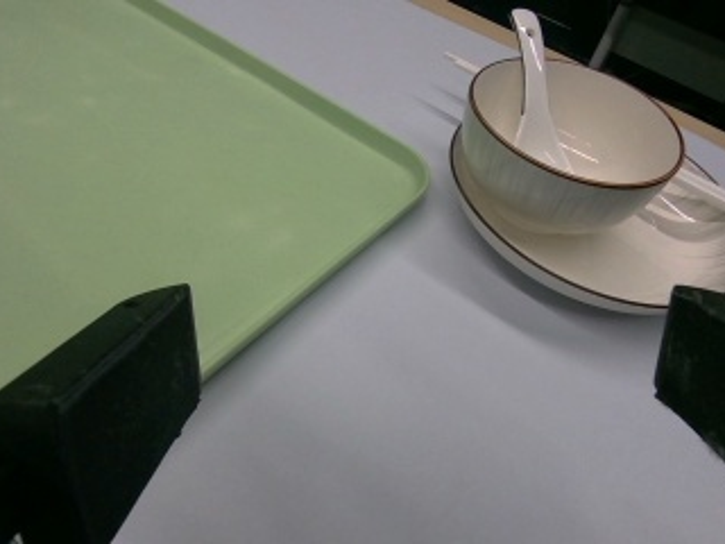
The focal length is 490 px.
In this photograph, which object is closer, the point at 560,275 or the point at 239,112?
the point at 560,275

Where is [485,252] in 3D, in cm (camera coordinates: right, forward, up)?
(7.0, 27.8, 1.1)

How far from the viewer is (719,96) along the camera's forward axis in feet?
4.463

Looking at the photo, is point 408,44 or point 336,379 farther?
point 408,44

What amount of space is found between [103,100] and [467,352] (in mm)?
272

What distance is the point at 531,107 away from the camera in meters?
0.282

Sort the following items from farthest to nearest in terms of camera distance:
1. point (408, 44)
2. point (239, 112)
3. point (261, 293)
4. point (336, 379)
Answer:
1. point (408, 44)
2. point (239, 112)
3. point (261, 293)
4. point (336, 379)

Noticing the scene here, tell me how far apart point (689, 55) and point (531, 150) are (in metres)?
1.479

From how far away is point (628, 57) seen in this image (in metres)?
1.486

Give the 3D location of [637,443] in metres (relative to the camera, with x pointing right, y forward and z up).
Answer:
(0.122, 0.213, -0.076)

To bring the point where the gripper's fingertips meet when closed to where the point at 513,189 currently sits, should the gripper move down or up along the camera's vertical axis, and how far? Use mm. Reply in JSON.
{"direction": "up", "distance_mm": 48}

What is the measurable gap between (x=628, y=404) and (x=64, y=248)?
276 millimetres

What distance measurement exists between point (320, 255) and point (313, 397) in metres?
0.078

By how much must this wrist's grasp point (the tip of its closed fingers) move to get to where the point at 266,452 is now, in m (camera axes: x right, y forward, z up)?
(-0.051, 0.078, -0.063)

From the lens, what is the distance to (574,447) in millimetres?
208

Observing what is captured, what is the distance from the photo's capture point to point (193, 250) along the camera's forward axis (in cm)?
24.7

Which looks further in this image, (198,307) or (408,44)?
(408,44)

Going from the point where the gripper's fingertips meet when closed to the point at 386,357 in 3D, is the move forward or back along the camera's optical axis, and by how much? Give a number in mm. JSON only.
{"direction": "forward", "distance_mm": 113}

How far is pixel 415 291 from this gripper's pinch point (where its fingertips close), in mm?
142

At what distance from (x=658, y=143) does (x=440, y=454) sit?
0.670ft

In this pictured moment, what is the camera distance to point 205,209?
0.872 ft

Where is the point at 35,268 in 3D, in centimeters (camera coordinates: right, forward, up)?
(-14.8, 22.8, 0.2)

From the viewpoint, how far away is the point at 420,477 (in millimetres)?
191

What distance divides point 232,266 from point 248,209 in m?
0.041

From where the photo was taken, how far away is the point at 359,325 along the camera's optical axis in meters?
0.234

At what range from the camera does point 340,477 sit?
188 millimetres

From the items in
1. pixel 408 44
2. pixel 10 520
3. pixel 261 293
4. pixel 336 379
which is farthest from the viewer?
pixel 408 44
